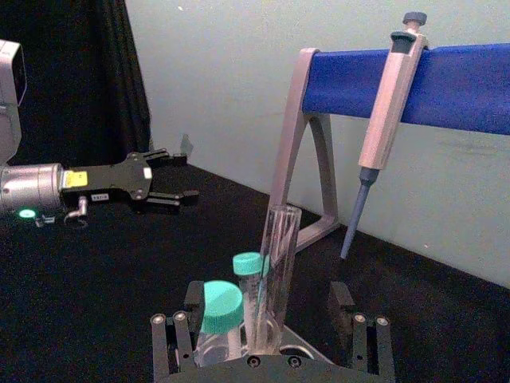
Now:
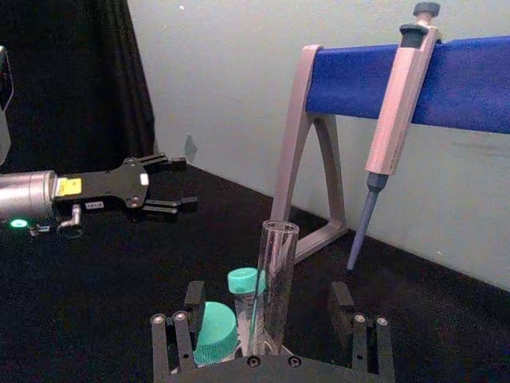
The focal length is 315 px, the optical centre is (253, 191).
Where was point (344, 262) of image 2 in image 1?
[338, 253]
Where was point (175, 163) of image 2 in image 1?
[176, 158]
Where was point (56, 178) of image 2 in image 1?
[62, 170]
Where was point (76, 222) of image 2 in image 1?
[83, 212]
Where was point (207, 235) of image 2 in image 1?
[205, 229]
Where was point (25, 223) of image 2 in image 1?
[33, 214]
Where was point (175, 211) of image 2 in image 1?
[178, 203]
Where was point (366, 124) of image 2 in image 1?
[359, 123]
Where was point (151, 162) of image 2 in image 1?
[154, 157]
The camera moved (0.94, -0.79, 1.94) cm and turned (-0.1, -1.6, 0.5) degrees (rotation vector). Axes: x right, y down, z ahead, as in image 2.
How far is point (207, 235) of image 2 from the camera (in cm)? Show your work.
In image 1: (205, 229)
Lens distortion: small
Corrected for the turn = (205, 229) rotated by (0.1, 1.6, -0.5) degrees = (214, 229)
Shift in x = 214 - 207 = 7 px, too small to triangulate
Estimated depth ~ 50.8 cm
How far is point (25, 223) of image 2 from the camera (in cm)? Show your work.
In image 1: (33, 214)
Lens distortion: small
Corrected for the turn = (33, 214) rotated by (0.1, 1.6, -0.5) degrees = (46, 215)
Shift in x = 46 - 25 = 21 px
Pixels from centre = 46 - 253 = -207 px
Depth = (focal length * move right - pixels from centre * move ahead) / shift = (315 * 0.94 - (-207) * 1.94) / 21 = (296.1 - (-401.58)) / 21 = 697.68 / 21 = 33.2 cm
